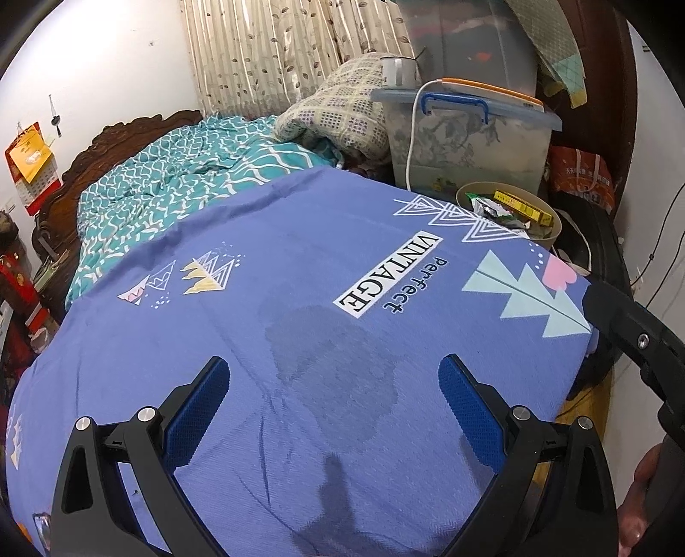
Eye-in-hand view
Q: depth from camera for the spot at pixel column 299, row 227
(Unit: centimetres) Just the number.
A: 41.6
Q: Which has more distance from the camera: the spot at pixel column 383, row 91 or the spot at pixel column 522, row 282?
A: spot at pixel column 383, row 91
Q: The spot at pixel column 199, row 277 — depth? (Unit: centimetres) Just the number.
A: 36.9
